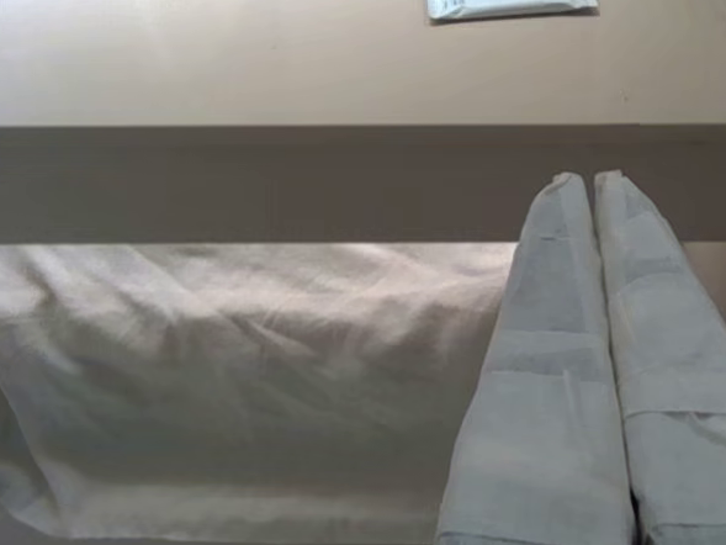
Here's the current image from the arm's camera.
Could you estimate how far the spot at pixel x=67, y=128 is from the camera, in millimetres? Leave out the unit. 530
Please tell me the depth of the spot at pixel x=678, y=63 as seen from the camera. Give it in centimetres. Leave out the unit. 50.4
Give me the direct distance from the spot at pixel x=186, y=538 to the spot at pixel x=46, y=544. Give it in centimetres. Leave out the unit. 17.1
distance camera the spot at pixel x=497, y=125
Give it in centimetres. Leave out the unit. 47.9
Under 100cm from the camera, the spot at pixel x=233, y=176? yes
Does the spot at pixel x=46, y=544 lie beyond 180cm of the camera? no
